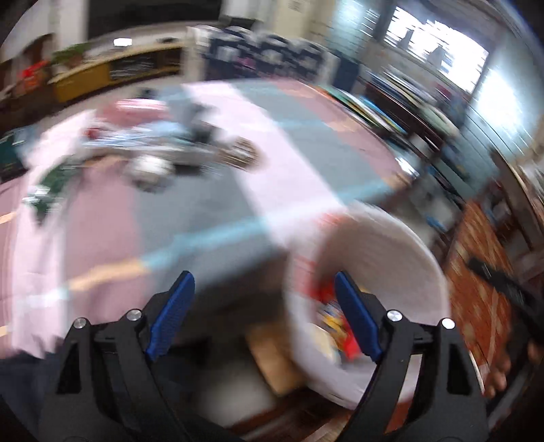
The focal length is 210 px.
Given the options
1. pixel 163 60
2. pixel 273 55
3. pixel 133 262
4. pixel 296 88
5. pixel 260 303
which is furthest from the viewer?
pixel 163 60

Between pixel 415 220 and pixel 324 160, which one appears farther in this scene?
pixel 415 220

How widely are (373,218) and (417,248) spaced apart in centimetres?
10.1

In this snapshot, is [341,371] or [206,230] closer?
[341,371]

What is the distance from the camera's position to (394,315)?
0.067m

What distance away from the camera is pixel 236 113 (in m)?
0.402

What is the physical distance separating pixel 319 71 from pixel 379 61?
2.137 m

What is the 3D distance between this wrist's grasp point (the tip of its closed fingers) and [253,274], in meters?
0.103

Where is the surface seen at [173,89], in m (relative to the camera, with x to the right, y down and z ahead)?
(-0.242, -0.347, 0.447)

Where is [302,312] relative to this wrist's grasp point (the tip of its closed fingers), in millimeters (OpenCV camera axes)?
(37, 55, 53)

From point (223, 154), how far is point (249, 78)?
4.895 ft

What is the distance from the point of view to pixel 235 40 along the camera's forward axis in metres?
1.069

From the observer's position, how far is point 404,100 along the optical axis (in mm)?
693

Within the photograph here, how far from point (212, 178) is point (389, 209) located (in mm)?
413

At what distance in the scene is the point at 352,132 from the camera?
0.466 m

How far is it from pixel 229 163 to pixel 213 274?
0.553 feet

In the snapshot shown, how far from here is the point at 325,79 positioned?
5.466 feet

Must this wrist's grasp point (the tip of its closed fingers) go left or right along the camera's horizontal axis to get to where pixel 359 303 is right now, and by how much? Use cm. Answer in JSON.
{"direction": "right", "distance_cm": 4.4}

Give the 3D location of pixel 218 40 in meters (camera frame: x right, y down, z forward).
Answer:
(-0.305, -1.217, 1.024)

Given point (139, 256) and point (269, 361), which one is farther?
point (269, 361)

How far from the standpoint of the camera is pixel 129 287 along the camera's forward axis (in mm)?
168

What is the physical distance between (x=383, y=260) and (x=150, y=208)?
38.4cm

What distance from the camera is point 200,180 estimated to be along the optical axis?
26.9 cm

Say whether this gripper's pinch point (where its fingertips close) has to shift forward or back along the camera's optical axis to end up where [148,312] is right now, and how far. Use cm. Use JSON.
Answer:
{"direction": "back", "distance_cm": 5.8}

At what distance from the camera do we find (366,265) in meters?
0.361

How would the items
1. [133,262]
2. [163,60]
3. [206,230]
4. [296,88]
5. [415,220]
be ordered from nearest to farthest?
[133,262]
[206,230]
[296,88]
[415,220]
[163,60]

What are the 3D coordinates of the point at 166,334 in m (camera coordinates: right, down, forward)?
(-0.041, 0.050, 0.072)
